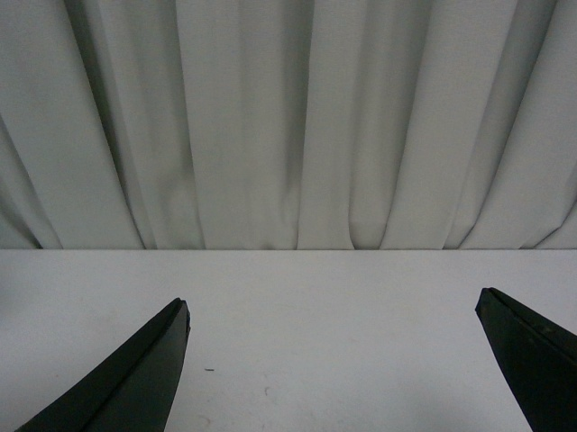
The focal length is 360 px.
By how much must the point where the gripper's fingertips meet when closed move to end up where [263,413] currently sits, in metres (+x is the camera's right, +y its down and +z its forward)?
(-0.032, 0.164, 0.244)

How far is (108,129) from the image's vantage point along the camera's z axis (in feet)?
1.530

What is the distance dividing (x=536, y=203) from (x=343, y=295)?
0.298 m

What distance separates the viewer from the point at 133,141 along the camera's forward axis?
1.486ft

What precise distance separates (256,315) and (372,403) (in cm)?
17.2

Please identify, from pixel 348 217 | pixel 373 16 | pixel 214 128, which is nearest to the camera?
pixel 373 16

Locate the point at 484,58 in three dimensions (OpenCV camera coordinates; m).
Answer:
(0.207, -0.172, 0.376)

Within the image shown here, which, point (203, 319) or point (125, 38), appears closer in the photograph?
point (125, 38)

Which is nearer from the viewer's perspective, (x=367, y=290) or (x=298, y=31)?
(x=298, y=31)

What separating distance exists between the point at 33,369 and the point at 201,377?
18.9cm

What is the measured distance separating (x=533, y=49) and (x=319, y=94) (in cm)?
24.1

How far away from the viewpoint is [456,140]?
42.9cm

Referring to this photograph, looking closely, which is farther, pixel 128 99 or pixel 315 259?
pixel 315 259

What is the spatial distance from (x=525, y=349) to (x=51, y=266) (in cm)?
62.0

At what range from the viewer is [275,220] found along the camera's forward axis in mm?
529

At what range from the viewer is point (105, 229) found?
54.9 cm

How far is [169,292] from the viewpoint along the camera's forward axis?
1.609ft

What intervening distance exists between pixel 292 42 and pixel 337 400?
37.9 centimetres

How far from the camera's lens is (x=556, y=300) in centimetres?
47.3

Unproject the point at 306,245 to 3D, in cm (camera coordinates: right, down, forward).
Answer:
(2.8, 3.8, 55.5)

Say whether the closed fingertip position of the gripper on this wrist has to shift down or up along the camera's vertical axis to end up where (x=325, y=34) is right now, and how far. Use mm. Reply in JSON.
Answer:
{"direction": "up", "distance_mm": 214}

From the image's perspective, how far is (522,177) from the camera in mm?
468

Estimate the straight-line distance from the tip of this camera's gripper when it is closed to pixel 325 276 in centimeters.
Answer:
42.3

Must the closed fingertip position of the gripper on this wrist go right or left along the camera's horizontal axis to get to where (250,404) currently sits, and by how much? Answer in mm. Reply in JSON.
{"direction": "left", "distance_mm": 46}

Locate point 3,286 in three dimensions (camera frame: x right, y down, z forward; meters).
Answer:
(-0.406, 0.094, 0.505)

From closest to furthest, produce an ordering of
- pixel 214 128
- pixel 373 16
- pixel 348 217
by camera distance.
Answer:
pixel 373 16 < pixel 214 128 < pixel 348 217

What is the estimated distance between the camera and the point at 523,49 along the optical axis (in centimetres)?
39.3
